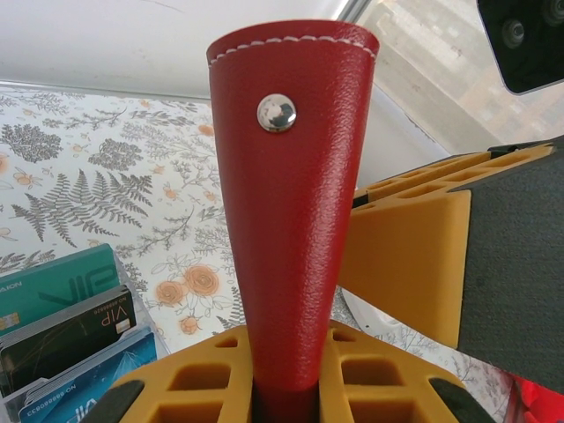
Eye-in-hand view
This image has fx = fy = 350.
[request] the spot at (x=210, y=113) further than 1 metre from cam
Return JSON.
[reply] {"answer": false}
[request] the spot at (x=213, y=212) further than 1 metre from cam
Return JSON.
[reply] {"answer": false}
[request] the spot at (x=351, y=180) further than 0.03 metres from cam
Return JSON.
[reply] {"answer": true}
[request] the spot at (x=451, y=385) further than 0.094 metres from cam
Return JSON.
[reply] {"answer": false}
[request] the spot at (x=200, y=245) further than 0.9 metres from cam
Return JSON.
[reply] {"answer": false}
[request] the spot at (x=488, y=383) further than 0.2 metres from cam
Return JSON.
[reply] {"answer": true}
